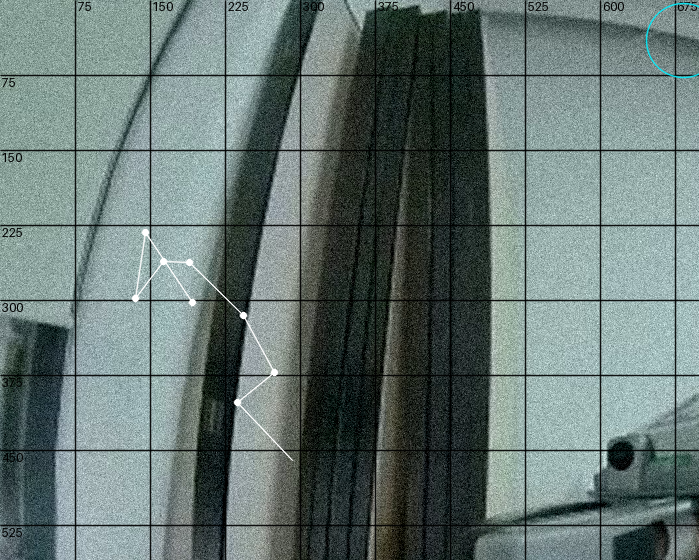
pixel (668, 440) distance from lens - 15.6 centimetres
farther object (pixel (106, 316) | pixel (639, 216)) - pixel (639, 216)
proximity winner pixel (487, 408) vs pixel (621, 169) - pixel (487, 408)
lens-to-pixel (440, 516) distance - 49.4 centimetres
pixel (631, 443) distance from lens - 17.2 centimetres
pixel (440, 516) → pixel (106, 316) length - 67.6 centimetres
